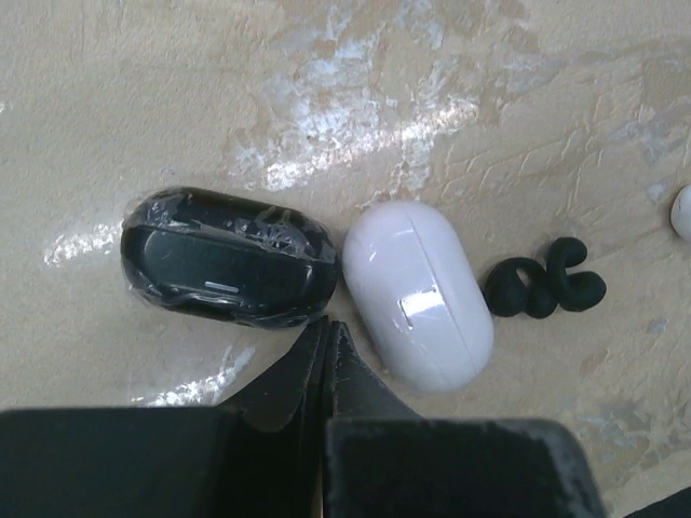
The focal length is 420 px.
camera to the white case at 419,292 distance pls 13.1 cm.
Where along the depth axis is the black earbuds at 542,286, counting from the camera? 15.2 cm.
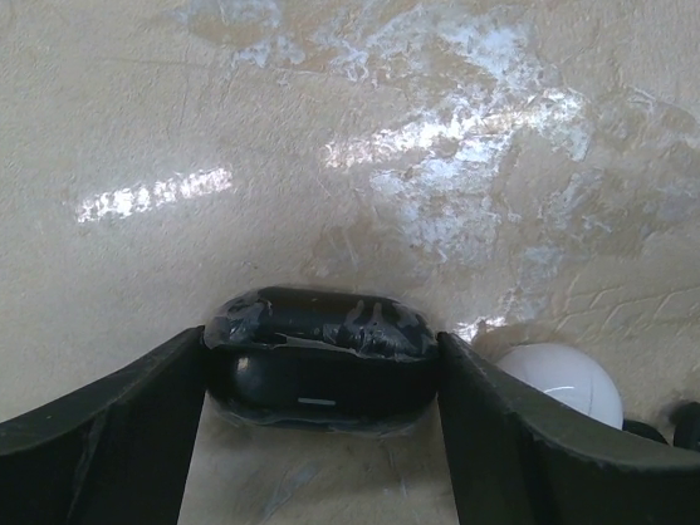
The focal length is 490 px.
camera to the black case at 316,372 distance pls 12.4 cm.
Where along the depth axis is the point at 672,67, counting from the camera? 14.5 cm.
